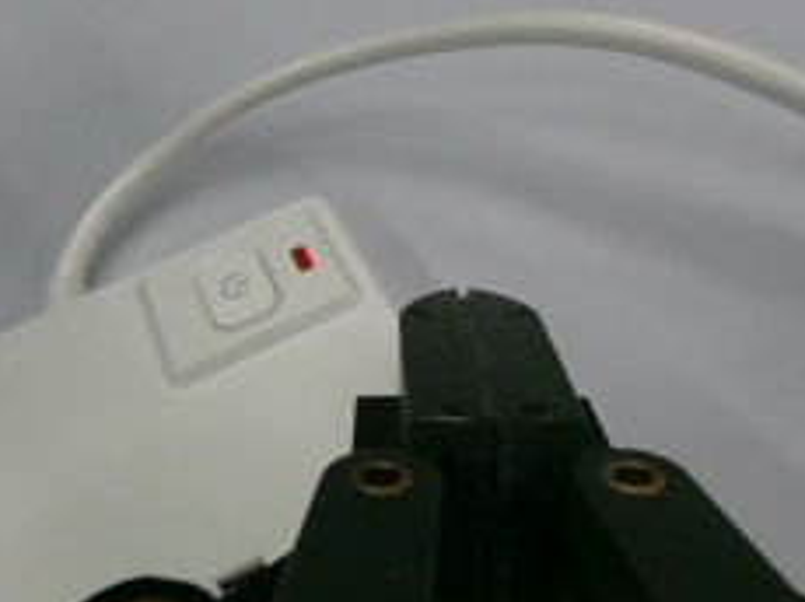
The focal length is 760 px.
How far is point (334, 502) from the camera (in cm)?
6.6
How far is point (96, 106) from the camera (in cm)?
23.2
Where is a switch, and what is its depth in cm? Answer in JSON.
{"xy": [236, 285], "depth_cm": 14.5}
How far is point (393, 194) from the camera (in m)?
0.192
